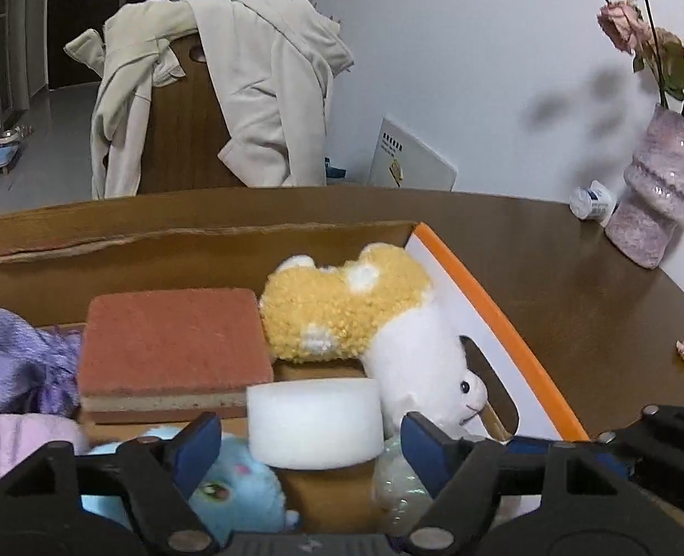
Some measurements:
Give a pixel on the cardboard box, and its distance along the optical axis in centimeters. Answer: (181, 248), 22.0 cm
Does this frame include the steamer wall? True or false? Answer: False
